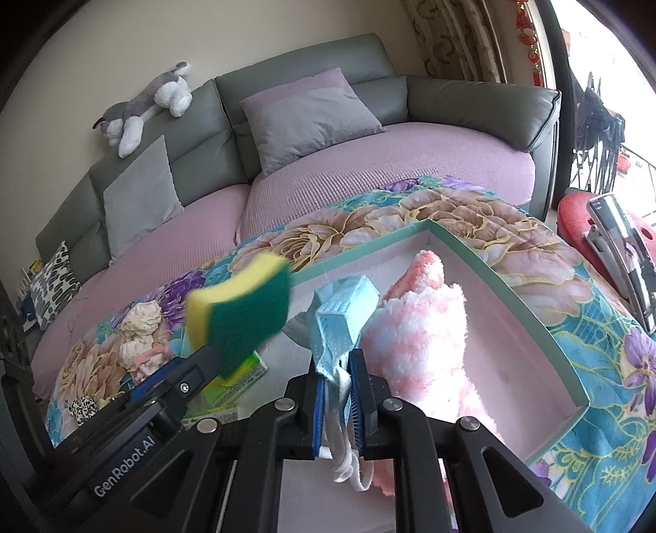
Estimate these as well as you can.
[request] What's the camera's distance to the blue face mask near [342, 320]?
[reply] 0.102 meters.
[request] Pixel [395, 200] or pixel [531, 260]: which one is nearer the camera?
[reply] Pixel [531, 260].
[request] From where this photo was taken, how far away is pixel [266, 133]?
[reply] 0.665 meters.
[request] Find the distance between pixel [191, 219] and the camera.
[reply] 0.646 meters.
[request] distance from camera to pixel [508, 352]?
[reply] 0.154 meters.
